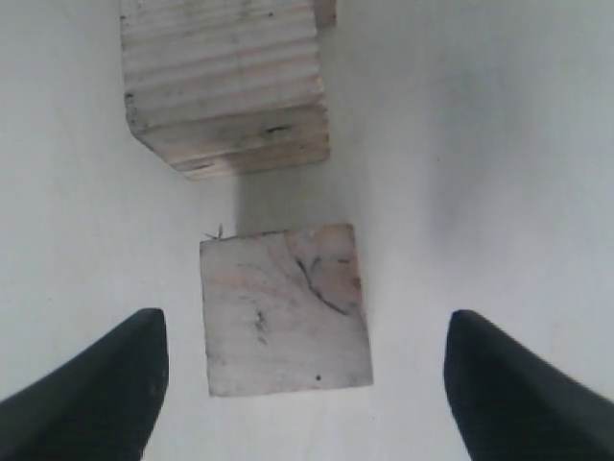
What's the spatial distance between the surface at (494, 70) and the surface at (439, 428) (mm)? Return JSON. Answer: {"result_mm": 115}
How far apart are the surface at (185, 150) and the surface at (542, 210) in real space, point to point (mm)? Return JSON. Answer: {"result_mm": 110}
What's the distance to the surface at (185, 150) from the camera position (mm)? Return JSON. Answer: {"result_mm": 132}
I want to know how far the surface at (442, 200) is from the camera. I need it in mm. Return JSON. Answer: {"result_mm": 153}
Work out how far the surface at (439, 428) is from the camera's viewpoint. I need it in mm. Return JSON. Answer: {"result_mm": 140}
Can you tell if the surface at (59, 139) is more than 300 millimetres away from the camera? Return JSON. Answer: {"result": false}
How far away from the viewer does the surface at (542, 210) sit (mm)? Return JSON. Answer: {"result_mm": 149}
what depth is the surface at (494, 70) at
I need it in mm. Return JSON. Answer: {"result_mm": 159}
